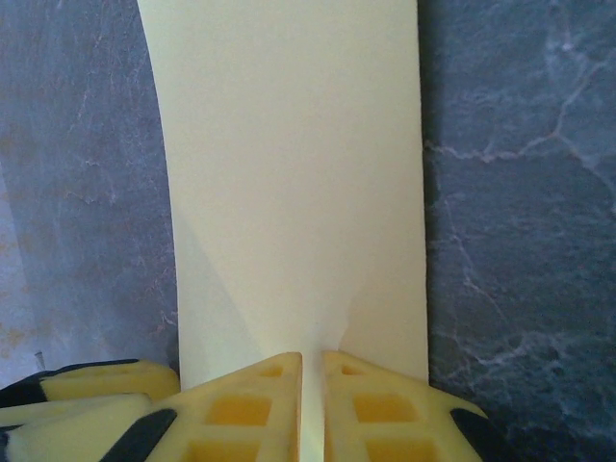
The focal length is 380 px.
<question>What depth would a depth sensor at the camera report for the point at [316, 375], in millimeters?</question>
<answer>99 millimetres</answer>
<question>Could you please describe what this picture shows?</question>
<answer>A pale yellow strip that looks like paper lies on a dark, grey-blue surface with light veins, with yellow gripper fingers at the bottom of the view.</answer>
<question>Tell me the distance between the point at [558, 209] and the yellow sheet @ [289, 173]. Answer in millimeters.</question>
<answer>57 millimetres</answer>
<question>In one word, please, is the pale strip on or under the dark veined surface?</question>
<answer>On</answer>
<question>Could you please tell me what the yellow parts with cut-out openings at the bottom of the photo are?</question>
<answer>They appear to be the fingers of the gripper.</answer>
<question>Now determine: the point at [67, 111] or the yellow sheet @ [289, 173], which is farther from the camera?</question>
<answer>the point at [67, 111]</answer>
